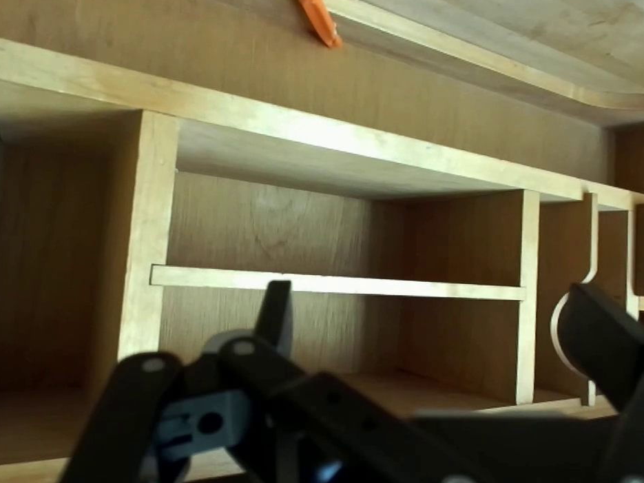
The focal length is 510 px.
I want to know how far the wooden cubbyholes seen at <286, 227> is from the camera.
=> roughly 0.428 m
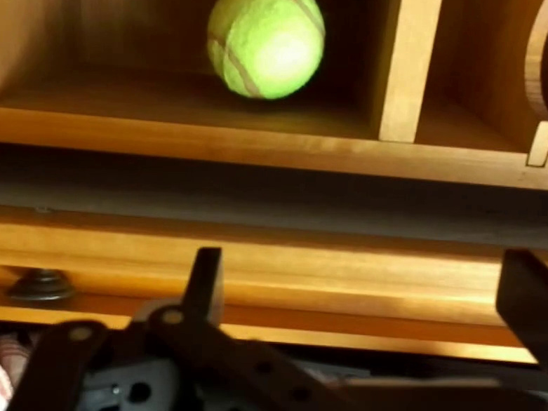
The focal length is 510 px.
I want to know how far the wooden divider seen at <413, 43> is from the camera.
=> roughly 0.237 m
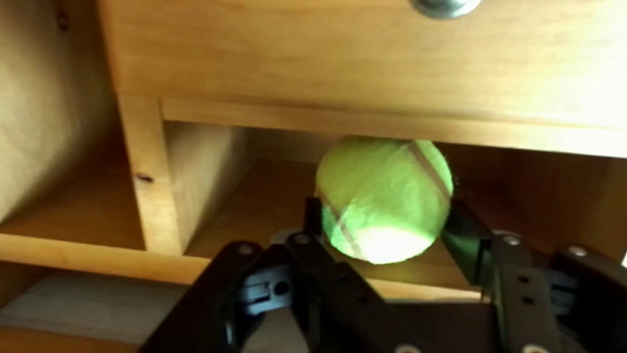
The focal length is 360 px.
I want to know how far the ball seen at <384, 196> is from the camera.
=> roughly 0.148 m
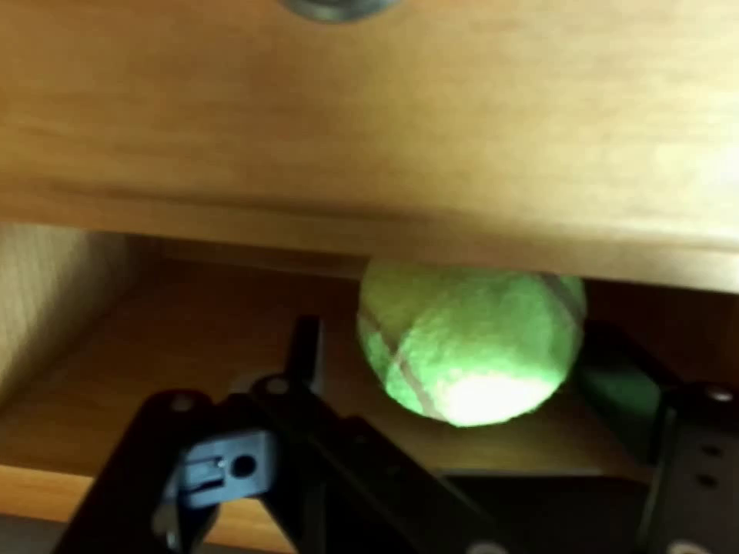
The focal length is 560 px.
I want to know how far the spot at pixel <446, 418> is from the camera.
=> roughly 0.161 m
